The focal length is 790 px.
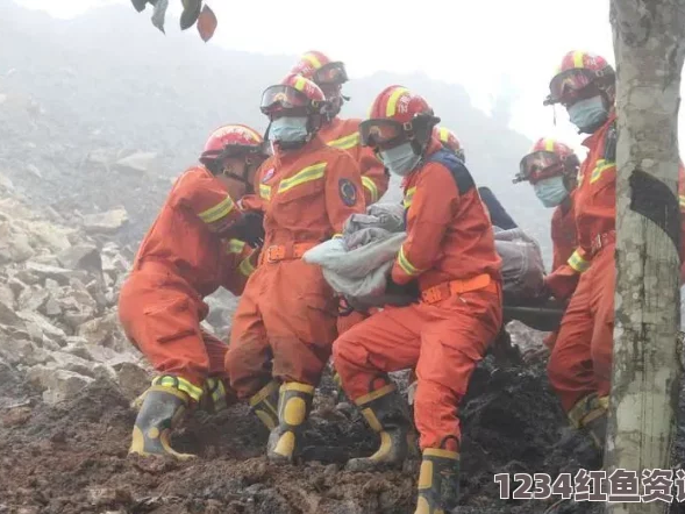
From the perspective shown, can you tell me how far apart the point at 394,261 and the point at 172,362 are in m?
1.43

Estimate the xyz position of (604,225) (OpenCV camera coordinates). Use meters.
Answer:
(1.41, -0.17, 4.26)

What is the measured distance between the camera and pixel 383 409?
13.2 feet

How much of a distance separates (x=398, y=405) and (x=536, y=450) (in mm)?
909

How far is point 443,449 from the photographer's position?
3.38 metres

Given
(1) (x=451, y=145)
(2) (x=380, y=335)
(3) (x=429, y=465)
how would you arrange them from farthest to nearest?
1. (1) (x=451, y=145)
2. (2) (x=380, y=335)
3. (3) (x=429, y=465)

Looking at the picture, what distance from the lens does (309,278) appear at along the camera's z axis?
448 cm

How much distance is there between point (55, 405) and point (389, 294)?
2480 mm

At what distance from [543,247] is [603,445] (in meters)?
18.8

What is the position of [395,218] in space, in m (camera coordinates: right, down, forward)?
(0.29, -0.21, 4.24)

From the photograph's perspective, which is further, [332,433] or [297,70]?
[297,70]

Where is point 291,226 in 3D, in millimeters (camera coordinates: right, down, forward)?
(-301, -181, 4673)

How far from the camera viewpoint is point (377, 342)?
3.94 meters

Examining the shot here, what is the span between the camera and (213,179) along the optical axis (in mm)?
4943

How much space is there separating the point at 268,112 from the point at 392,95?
0.97 meters

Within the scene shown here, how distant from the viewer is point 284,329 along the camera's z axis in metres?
4.36

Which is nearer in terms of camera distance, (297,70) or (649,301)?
(649,301)

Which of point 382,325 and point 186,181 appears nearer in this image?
point 382,325

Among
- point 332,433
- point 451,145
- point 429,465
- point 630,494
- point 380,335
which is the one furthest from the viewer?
point 451,145

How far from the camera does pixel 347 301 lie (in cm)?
441

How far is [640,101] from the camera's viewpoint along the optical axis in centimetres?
252

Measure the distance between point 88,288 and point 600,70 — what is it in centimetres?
624

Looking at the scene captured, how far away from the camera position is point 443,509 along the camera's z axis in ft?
10.9
